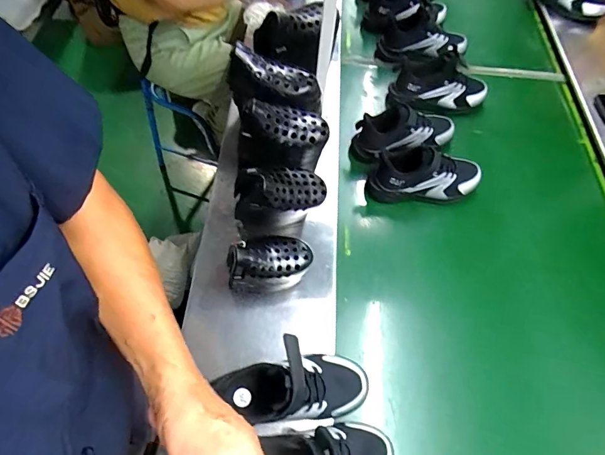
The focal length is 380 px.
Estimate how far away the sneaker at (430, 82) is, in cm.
86.5
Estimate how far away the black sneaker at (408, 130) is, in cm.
79.4
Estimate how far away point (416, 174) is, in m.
0.697
